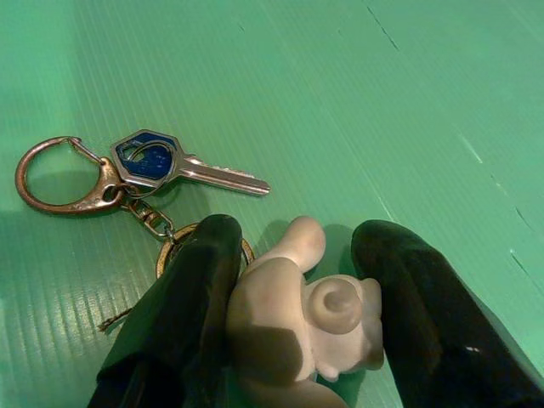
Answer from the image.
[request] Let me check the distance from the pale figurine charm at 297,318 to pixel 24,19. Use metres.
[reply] about 0.158 m
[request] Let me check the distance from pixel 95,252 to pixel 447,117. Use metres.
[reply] about 0.148 m
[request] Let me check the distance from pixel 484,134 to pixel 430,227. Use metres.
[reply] about 0.057 m
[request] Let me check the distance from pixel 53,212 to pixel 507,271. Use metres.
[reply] about 0.152 m
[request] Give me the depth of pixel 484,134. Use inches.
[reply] about 5.9 in
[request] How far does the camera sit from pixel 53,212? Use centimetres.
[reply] about 10.3 cm
